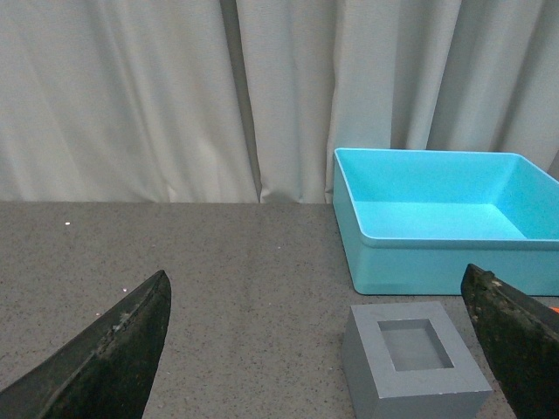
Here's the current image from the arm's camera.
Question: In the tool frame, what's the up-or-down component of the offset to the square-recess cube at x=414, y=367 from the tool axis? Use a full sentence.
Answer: The vertical component of the square-recess cube at x=414, y=367's offset from the gripper axis, in the wrist image, is 195mm down.

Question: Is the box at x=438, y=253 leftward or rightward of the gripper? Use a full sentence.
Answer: To bring the tool in line with the box at x=438, y=253, nudge it right.

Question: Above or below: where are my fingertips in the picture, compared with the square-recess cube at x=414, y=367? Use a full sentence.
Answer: In the picture, the fingertips are above the square-recess cube at x=414, y=367.

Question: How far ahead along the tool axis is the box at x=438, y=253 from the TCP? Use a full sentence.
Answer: Only counting the approach direction, the box at x=438, y=253 is forward of the fingertip plane by 242mm.

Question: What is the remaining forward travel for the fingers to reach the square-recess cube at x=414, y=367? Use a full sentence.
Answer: For the fingertips to be even with the square-recess cube at x=414, y=367, the arm must advance 113mm.

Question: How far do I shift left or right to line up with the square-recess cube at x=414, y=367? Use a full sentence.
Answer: Measured left/right from the fingertips, the square-recess cube at x=414, y=367 sits 106mm to the right.

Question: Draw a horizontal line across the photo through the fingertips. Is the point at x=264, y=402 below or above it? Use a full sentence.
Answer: The point at x=264, y=402 appears below the fingertips in the photo.

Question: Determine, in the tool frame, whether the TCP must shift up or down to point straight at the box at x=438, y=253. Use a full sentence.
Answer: To aim directly at the box at x=438, y=253, the end effector must shift, in its own frame, down.

